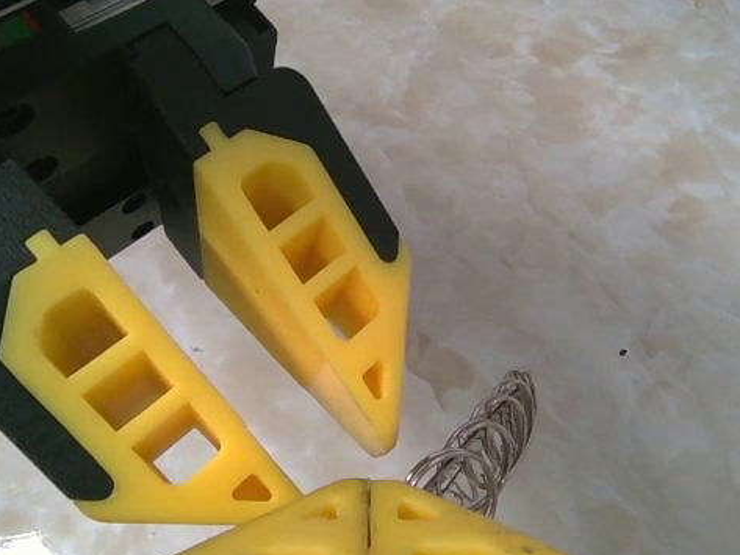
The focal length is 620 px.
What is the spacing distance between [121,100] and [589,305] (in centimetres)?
27.8

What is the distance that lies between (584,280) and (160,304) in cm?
23.6

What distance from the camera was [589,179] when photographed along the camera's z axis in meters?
0.384

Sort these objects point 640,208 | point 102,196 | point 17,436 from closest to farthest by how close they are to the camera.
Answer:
point 17,436
point 102,196
point 640,208

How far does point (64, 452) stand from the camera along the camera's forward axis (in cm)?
8.9

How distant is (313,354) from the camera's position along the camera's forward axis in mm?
113

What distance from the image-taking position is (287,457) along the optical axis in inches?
11.39

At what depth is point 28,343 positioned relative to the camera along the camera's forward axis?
8.8 cm

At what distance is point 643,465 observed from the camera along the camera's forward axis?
28.1 cm

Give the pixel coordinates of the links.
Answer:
[488, 436]

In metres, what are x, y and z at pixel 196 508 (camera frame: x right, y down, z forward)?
(-0.027, 0.037, 0.097)

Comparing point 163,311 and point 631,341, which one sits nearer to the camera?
point 631,341

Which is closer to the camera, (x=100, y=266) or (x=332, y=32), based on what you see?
(x=100, y=266)

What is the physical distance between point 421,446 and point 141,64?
0.229m

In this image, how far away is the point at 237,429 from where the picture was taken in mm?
100

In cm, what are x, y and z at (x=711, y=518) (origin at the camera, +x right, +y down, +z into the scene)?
(14.9, 10.6, 26.7)

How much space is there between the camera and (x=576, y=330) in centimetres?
32.3

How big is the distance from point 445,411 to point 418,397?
0.048ft
